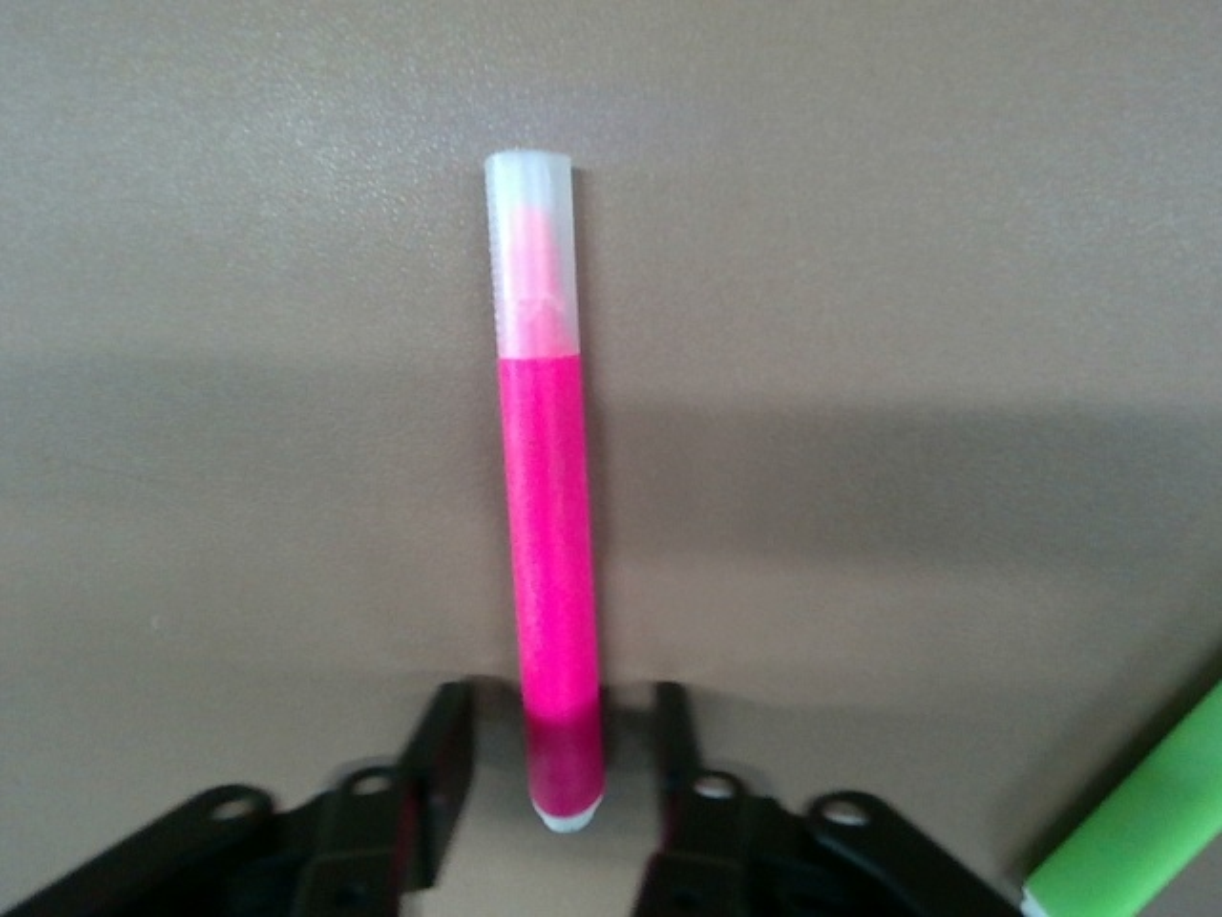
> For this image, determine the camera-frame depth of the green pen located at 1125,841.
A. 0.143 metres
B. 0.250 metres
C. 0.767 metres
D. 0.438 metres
A
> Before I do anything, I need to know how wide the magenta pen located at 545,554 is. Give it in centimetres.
1.6 centimetres
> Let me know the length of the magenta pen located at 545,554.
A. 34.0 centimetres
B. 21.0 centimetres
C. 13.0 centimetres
C
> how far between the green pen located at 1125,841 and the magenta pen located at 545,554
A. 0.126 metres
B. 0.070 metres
A
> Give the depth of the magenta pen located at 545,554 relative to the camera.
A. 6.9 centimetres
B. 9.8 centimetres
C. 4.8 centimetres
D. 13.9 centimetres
D
